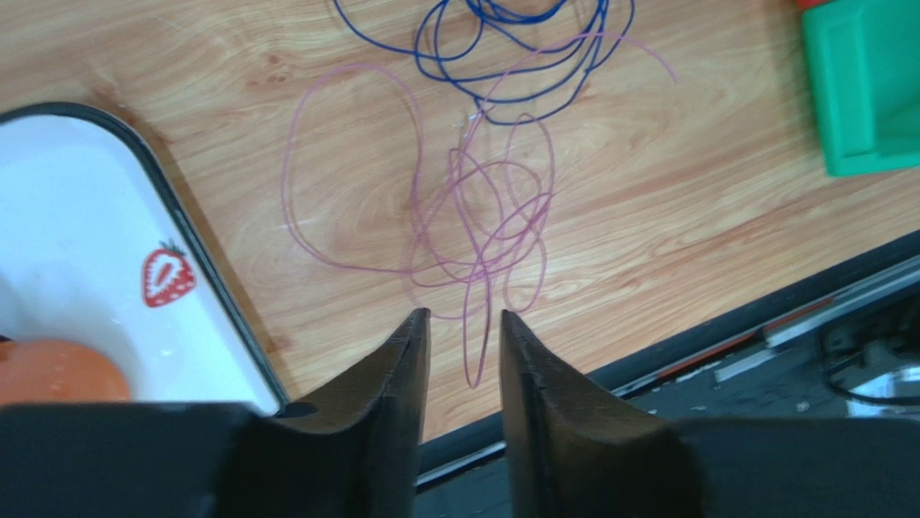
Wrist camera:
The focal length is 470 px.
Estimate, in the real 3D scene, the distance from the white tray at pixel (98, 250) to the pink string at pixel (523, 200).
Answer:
0.265 m
